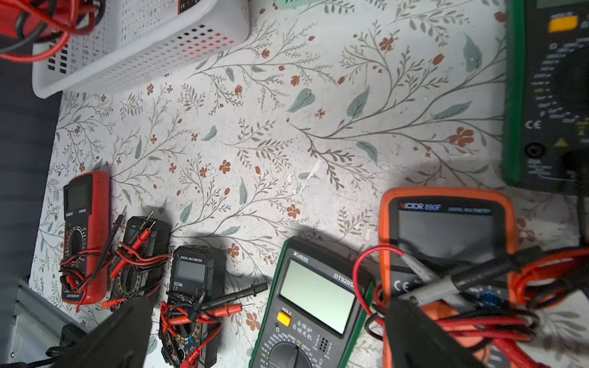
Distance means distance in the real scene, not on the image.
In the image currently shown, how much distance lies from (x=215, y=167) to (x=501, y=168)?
293 mm

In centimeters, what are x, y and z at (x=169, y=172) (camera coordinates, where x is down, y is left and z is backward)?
(-1.7, 18.9, -36.3)

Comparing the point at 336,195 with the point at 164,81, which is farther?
the point at 164,81

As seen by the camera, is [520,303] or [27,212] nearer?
[520,303]

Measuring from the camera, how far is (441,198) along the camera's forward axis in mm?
200

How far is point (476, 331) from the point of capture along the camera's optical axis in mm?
176

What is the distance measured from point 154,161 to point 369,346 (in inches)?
14.08

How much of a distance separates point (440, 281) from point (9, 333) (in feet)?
2.59

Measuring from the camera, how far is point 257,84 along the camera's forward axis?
1.040 feet

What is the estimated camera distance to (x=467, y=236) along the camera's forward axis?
0.636 feet

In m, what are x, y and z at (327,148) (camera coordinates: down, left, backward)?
(-0.036, -0.034, -0.279)

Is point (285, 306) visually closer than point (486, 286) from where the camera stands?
No

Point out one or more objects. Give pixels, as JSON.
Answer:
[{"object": "basket", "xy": [173, 43]}]

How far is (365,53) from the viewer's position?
0.27 meters

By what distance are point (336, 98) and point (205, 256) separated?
0.22 m

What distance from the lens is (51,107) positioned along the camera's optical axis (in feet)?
1.63

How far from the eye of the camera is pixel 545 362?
0.21 meters

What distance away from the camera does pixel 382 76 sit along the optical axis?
0.860 ft
